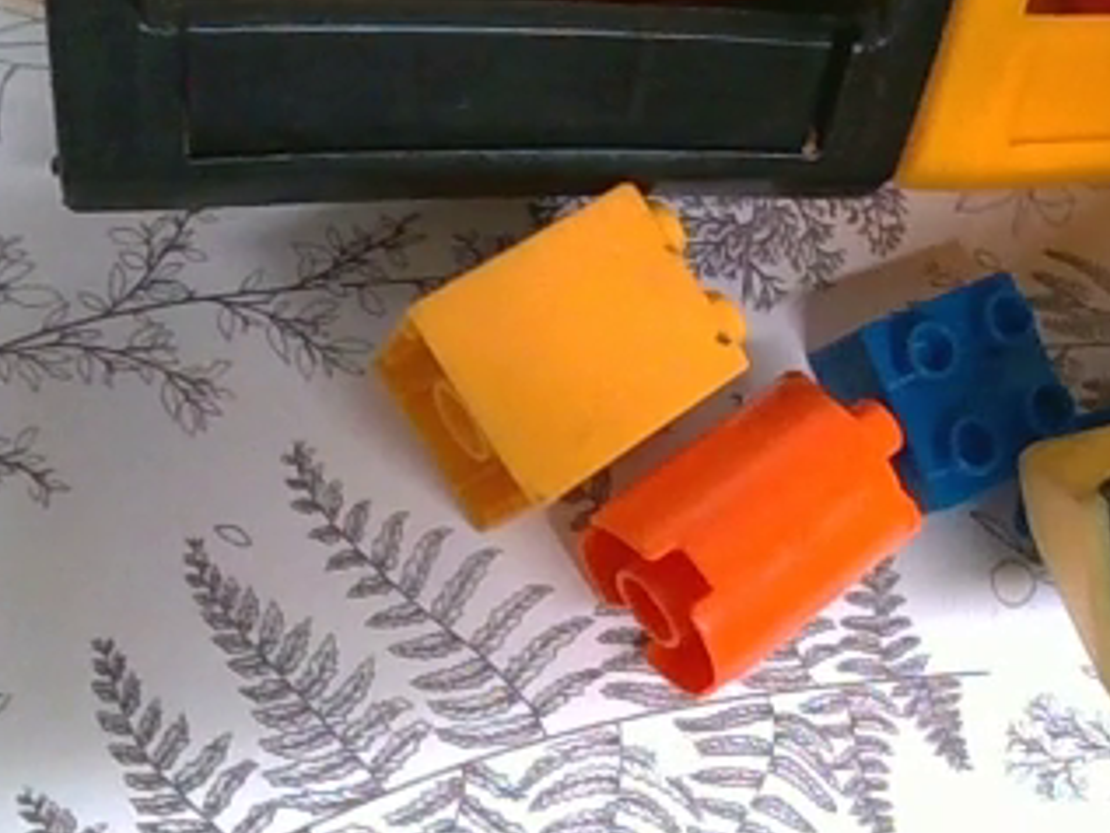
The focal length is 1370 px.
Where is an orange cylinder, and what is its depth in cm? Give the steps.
Pixel: (782, 505)
Edge pixels: (697, 440), (823, 608)
Size in pixels = sqrt((823 - 697)^2 + (608 - 440)^2) = 210 px
Physical size: about 3.0 cm
Distance from the camera = focal length * physical size / size in pixels = 1370 * 3.0 / 210 = 19.6 cm
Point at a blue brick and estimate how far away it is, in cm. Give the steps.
Pixel: (961, 372)
Edge pixels: (908, 310), (995, 485)
Size in pixels = sqrt((995 - 908)^2 + (485 - 310)^2) = 195 px
Physical size: about 3.1 cm
Distance from the camera = focal length * physical size / size in pixels = 1370 * 3.1 / 195 = 21.8 cm
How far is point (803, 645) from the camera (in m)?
0.219
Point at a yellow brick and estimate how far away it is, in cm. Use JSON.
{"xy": [540, 365], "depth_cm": 18.3}
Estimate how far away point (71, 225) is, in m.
0.198
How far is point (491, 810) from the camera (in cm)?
19.7
